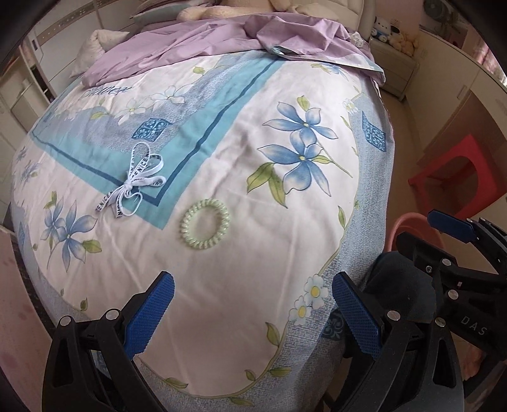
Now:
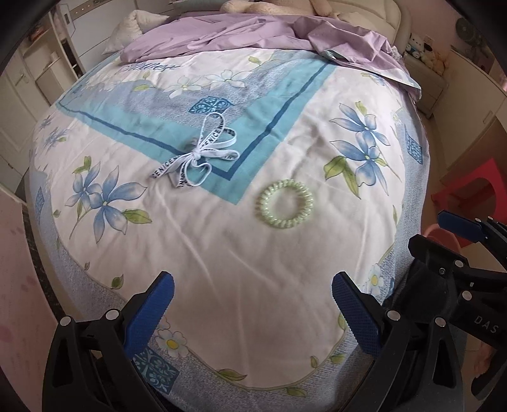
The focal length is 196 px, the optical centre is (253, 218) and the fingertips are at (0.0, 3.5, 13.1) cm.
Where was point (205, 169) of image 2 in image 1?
[138, 198]
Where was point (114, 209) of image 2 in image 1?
[75, 241]
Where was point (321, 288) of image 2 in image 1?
[242, 306]
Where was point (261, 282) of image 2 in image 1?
[185, 301]
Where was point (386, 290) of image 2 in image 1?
[332, 300]
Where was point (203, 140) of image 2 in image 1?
[133, 171]
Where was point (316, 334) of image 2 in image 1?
[245, 350]
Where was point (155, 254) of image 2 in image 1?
[107, 279]
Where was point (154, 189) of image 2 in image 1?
[102, 220]
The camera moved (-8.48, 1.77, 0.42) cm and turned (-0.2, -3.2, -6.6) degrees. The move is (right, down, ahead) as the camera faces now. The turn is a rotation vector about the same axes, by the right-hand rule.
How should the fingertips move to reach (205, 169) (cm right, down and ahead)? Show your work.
Same point in image 1: (138, 198)
Lens distortion: too large to triangulate
Estimated depth ≈ 25.9 cm
Right of the camera ≈ -6.7 cm
Down from the camera ≈ -6.7 cm
From the fingertips = (right, down, depth) - fingertips = (-6.7, -6.7, 25.9) - (0.0, 3.5, 13.1) = (-6.7, -10.2, 12.8) cm
Would closing now pinch that exact spot? no
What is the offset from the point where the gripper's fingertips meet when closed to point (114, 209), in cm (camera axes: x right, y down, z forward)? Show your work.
Same point in image 1: (75, 241)
Lens distortion: too large to triangulate
Estimated depth ≈ 24.6 cm
Right of the camera ≈ -21.4 cm
Down from the camera ≈ -1.3 cm
From the fingertips = (right, down, depth) - fingertips = (-21.4, -1.3, 24.6) - (0.0, 3.5, 13.1) = (-21.4, -4.8, 11.5) cm
Would closing now pinch that exact spot? no
